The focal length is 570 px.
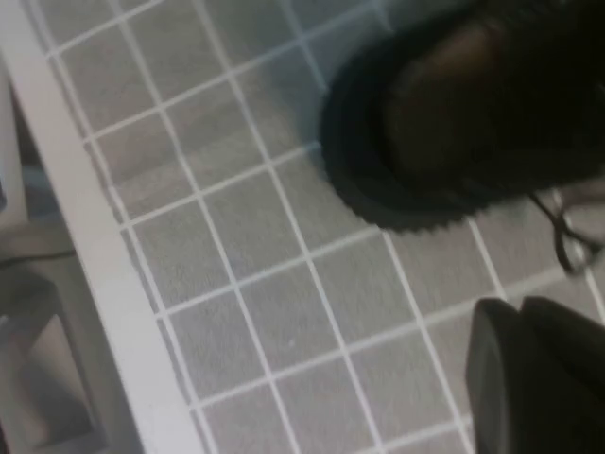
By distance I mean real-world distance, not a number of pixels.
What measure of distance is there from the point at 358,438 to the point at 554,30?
20.4cm

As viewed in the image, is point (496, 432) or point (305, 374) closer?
point (496, 432)

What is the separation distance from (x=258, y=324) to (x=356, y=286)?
52 mm

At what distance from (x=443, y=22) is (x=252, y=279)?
0.491ft

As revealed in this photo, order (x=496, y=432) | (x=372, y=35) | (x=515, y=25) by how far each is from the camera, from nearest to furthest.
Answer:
(x=496, y=432) < (x=515, y=25) < (x=372, y=35)

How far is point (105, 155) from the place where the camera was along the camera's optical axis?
11.41 inches

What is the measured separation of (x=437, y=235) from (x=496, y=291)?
37 mm

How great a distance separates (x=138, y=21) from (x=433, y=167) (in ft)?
0.536

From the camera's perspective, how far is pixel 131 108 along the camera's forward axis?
0.288 metres

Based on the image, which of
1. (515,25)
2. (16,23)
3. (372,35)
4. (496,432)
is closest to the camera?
(496,432)

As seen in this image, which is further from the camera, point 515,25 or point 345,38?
point 345,38

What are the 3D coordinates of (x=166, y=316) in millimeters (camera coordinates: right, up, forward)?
(-64, -41, 286)

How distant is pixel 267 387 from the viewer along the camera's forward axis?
0.280 m

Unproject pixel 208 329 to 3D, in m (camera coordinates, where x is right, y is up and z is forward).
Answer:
(-0.043, -0.048, 0.283)

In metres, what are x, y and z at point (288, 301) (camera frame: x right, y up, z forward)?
(-0.003, -0.033, 0.278)

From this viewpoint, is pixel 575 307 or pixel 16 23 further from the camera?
pixel 16 23

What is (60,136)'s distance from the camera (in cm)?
29.3

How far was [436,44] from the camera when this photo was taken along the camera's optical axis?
258 mm

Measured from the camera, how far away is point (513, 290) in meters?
0.265

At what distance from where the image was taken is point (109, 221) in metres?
0.289

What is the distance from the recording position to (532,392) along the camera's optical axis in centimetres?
8.0

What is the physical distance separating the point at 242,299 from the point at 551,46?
180 millimetres

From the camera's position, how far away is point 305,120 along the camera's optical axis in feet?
0.908
